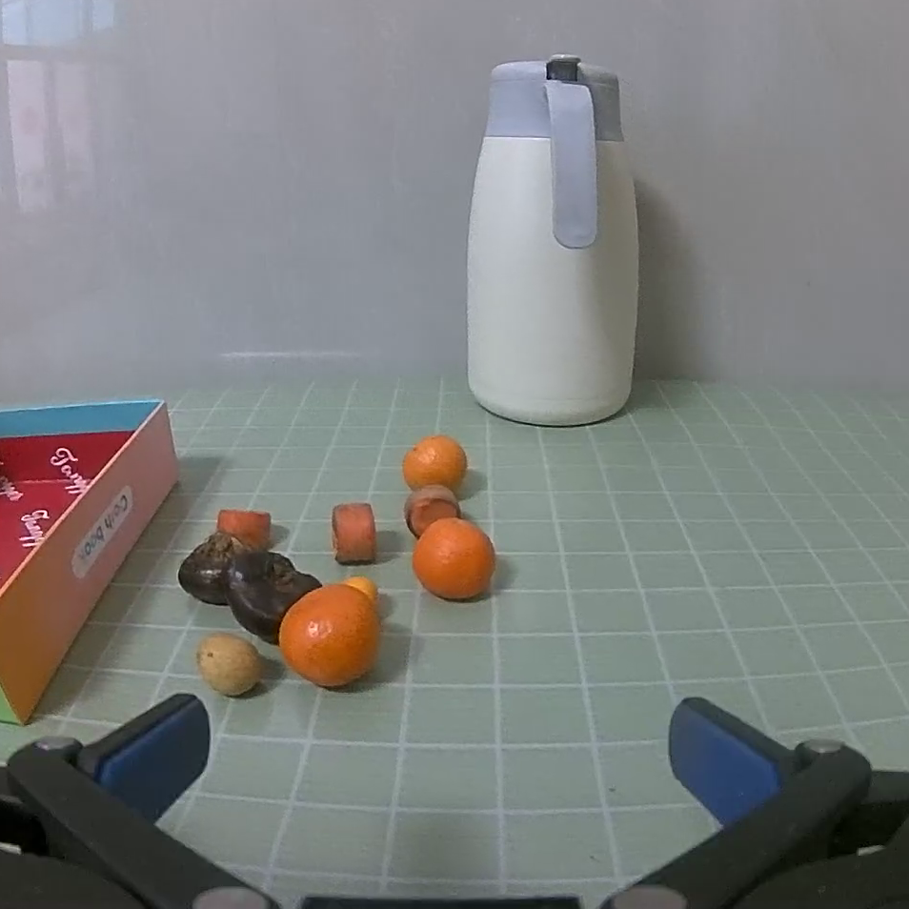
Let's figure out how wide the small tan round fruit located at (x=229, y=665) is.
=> Probably around 30 mm.
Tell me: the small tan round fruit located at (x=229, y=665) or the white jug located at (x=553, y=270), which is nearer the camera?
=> The small tan round fruit.
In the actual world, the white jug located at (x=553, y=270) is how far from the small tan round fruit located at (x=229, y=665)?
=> About 335 mm, straight-line.
